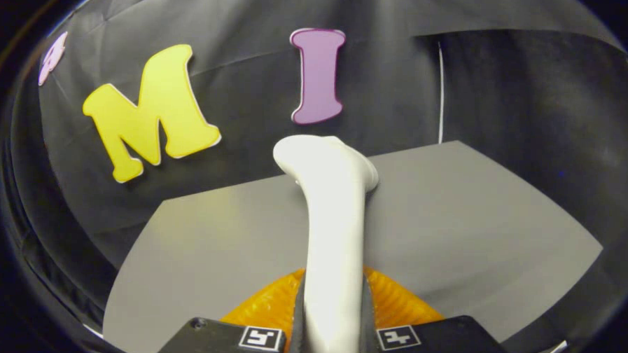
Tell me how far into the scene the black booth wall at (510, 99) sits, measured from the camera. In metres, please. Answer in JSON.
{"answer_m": 0.290}

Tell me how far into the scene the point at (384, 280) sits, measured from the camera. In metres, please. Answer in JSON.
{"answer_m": 0.114}

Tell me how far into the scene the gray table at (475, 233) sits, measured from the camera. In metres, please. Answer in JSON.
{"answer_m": 0.151}

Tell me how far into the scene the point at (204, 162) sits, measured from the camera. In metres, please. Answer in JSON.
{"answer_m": 0.549}

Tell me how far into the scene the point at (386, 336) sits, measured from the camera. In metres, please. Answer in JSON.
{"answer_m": 0.057}

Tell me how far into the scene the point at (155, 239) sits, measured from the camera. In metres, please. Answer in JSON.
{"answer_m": 0.231}

